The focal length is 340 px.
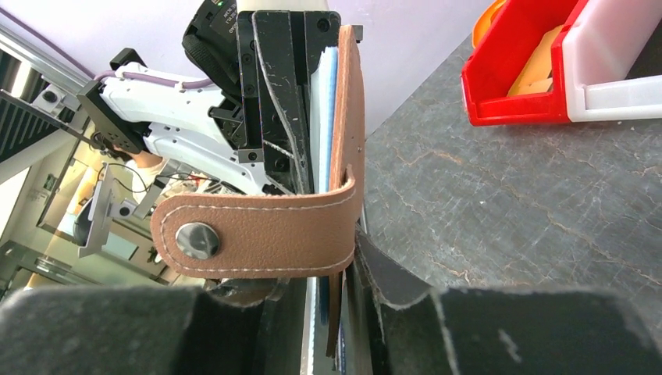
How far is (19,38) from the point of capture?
26.58 inches

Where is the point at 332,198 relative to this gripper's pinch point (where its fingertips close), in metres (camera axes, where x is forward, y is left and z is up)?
(-0.071, -0.002, 0.014)

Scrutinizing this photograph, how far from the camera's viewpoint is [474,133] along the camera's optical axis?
1.425 ft

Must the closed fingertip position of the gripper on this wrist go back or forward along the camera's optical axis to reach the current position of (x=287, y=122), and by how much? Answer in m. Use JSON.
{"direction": "forward", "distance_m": 0.029}

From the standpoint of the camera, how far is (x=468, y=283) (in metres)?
0.313

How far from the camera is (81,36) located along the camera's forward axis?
677 mm

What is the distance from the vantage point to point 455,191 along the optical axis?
40.1 centimetres

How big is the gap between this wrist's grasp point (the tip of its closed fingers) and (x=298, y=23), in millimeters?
123

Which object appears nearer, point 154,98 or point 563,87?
point 563,87

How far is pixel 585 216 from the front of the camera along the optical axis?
0.859ft

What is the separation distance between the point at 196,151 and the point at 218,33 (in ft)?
0.805

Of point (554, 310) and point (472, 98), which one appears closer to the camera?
point (554, 310)

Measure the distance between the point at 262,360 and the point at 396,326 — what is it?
2.6 cm

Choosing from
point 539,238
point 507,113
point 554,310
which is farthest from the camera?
point 507,113

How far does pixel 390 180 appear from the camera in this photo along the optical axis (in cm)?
54.0

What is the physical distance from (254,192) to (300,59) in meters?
0.312

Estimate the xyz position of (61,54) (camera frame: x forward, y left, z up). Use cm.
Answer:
(70.1, 56.2, 28.1)

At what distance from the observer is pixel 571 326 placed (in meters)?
0.032

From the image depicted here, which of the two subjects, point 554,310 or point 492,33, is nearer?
point 554,310

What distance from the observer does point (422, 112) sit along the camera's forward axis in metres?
0.582

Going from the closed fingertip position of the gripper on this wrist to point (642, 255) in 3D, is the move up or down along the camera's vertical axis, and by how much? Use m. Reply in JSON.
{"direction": "down", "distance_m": 0.027}

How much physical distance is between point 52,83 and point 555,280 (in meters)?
0.936

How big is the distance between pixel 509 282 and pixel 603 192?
3.95 inches

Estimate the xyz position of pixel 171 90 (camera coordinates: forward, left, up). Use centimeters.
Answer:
(38.5, 18.1, 11.3)

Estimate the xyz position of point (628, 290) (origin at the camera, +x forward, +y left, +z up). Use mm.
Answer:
(215, -192, -65)

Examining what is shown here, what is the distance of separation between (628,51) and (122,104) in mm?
524

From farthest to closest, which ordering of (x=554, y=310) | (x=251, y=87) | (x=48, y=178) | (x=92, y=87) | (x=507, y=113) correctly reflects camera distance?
(x=48, y=178), (x=92, y=87), (x=507, y=113), (x=251, y=87), (x=554, y=310)
